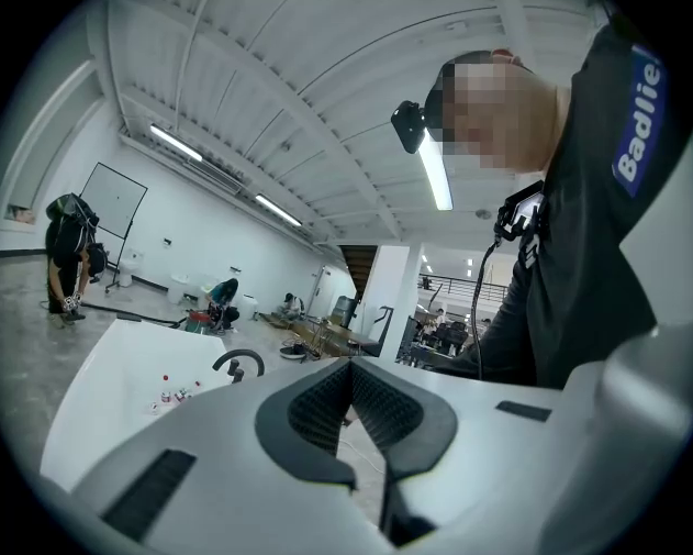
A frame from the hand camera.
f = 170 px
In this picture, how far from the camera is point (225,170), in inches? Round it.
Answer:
Somewhere near 112 in.
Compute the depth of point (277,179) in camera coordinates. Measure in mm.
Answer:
About 2911 mm from the camera.
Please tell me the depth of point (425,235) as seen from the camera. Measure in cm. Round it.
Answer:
The depth is 304 cm.
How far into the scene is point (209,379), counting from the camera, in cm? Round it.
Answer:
Estimated at 82 cm.
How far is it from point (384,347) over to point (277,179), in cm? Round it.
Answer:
Estimated: 390 cm.
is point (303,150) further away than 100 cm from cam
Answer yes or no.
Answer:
Yes.
